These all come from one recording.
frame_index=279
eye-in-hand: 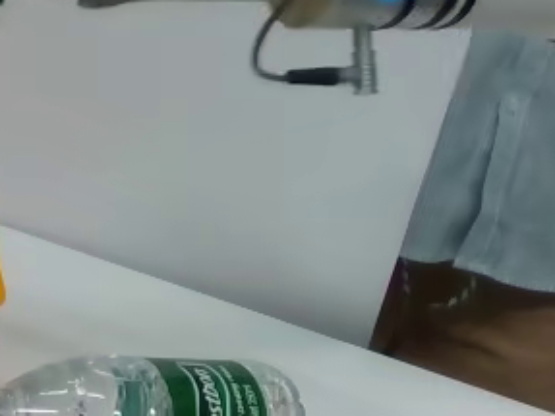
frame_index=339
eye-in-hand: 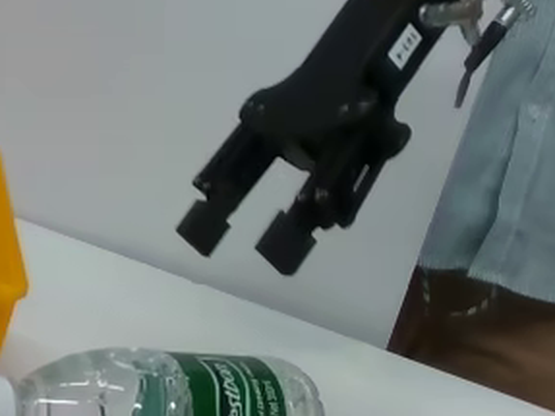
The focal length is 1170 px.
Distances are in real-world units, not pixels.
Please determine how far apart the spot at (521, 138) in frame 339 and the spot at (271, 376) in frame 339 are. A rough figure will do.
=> Approximately 52 cm
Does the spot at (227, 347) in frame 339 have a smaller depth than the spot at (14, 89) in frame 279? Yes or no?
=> Yes
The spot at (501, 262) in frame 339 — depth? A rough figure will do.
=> Approximately 105 cm
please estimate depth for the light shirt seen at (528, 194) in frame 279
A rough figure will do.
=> Approximately 105 cm
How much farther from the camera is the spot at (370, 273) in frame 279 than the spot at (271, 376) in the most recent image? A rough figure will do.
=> 34 cm
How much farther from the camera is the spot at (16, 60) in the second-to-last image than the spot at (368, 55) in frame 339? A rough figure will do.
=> 39 cm
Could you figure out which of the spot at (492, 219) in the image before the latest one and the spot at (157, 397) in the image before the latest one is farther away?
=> The spot at (492, 219) in the image before the latest one
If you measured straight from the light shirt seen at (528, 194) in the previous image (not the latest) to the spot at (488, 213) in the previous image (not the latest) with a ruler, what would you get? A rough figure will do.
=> Approximately 4 cm
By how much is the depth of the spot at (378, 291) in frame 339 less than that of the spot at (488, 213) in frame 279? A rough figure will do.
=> 14 cm
